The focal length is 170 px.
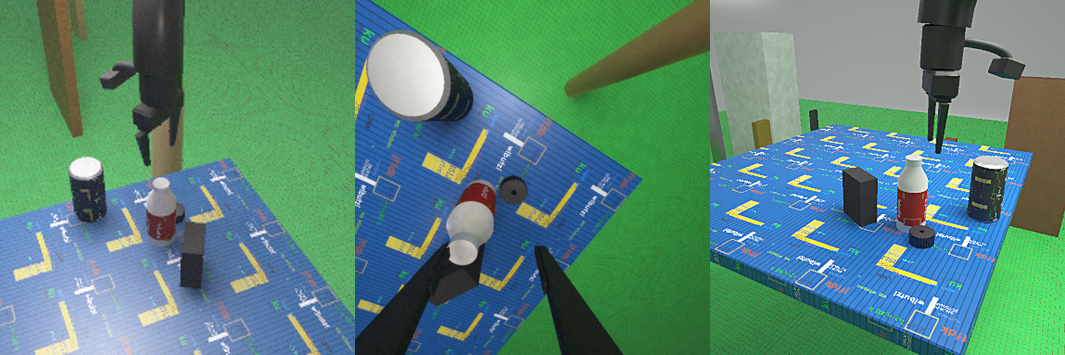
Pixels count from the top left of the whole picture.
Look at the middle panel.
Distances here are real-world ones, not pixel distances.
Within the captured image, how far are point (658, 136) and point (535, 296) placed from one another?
1112mm

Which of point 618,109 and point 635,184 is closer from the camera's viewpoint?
point 635,184

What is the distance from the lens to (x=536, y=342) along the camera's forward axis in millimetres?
1515

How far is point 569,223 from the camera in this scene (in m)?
0.340

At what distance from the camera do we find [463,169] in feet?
0.907

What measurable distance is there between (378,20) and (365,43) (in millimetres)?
33

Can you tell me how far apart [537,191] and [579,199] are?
0.262ft

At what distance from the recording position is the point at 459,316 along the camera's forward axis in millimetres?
374

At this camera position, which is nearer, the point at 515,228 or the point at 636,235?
the point at 515,228

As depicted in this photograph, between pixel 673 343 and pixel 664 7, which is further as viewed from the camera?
pixel 673 343

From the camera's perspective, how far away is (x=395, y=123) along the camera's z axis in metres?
0.239

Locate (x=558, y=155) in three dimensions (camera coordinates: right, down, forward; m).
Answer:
(0.041, -0.037, 0.295)

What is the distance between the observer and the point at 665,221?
50.98 inches

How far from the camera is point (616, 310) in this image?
151.5 cm

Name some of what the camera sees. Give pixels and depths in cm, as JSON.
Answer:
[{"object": "box", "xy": [457, 279], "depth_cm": 22.7}, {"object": "gear", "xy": [513, 185], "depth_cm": 27.6}, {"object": "can", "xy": [416, 79], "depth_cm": 12.9}, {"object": "bottle", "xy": [471, 221], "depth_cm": 18.3}]

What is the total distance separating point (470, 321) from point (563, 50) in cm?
109.7

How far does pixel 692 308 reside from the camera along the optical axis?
1.628 meters

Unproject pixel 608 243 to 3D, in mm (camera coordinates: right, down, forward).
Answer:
(514, 460, 1285)
